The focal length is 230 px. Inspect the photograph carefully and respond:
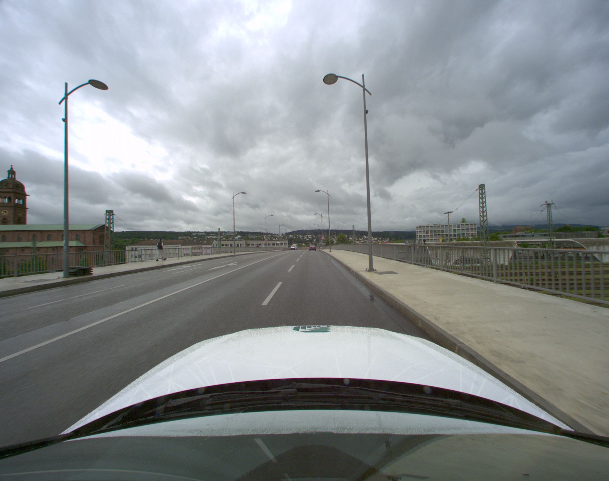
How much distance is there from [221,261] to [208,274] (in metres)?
7.69

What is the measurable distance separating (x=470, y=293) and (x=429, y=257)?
4.16 metres

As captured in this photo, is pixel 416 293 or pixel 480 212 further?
pixel 480 212

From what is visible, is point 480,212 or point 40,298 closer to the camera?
point 40,298

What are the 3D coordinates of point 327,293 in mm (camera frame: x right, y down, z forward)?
(567, 1645, 7008)

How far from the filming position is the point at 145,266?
14.7 m

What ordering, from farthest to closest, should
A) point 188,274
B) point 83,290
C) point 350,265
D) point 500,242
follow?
point 500,242
point 350,265
point 188,274
point 83,290

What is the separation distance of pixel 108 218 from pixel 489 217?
125ft

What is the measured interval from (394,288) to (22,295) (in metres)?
12.6

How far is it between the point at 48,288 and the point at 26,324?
18.9ft

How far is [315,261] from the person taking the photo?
17450 mm

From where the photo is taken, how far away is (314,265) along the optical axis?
46.4ft

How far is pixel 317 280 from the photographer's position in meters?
9.21

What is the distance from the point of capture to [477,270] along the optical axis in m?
6.82

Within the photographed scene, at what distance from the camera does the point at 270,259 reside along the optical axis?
1893 centimetres

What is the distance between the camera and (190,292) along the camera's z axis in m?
7.19

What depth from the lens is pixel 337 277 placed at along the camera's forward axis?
977cm

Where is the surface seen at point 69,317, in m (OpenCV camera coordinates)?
(-5.44, 1.75, 5.17)

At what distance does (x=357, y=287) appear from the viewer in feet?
26.1

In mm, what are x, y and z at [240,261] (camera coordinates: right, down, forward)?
(-5299, 1715, 17601)

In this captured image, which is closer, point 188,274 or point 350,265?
point 188,274

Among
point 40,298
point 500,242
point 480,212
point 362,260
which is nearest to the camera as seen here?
point 40,298

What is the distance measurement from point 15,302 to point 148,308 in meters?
4.84
